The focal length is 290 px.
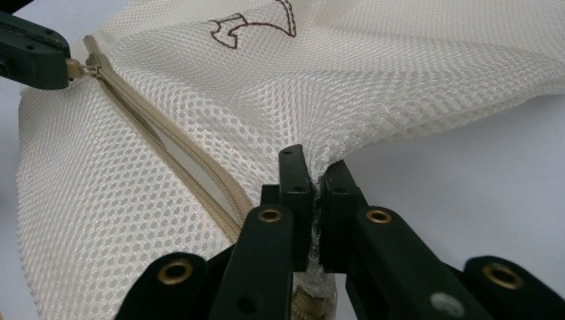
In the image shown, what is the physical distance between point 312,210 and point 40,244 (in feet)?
0.420

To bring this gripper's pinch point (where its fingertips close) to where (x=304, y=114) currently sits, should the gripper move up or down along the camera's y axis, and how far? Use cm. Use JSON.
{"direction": "up", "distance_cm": 2.9}

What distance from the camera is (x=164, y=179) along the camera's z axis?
123 mm

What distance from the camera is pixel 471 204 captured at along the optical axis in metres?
0.169

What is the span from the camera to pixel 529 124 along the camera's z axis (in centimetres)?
18.6

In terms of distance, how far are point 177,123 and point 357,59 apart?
0.460 ft

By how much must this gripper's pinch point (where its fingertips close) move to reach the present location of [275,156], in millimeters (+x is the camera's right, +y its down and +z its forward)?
(-12, -10, 8)

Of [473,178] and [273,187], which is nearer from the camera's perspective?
[273,187]

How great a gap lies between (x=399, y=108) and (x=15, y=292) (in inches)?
10.15

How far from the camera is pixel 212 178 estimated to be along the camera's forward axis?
4.62 inches

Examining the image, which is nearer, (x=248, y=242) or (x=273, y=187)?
(x=248, y=242)

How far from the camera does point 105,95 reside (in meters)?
0.170

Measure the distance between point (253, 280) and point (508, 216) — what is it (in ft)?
0.568

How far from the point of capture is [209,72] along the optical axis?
0.216 meters

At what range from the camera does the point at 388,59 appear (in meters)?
0.197

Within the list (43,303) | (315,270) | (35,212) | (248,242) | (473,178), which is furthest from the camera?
(473,178)

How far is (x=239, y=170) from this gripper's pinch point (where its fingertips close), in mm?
27

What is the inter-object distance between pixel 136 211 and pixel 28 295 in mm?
144

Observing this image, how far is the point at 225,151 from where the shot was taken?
0.125m

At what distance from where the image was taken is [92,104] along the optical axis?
16.9 centimetres

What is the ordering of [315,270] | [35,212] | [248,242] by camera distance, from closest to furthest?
1. [248,242]
2. [315,270]
3. [35,212]

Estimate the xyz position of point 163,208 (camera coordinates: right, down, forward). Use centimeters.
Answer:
(-4.7, 1.9, 11.5)

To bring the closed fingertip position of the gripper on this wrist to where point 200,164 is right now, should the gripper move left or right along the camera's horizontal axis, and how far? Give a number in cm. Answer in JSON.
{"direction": "left", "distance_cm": 4.3}

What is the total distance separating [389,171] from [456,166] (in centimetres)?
4.1

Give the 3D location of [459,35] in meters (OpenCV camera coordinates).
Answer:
(0.143, -0.101, 0.230)

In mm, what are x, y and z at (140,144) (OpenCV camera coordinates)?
(-68, -8, 139)

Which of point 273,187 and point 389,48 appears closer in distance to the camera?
point 273,187
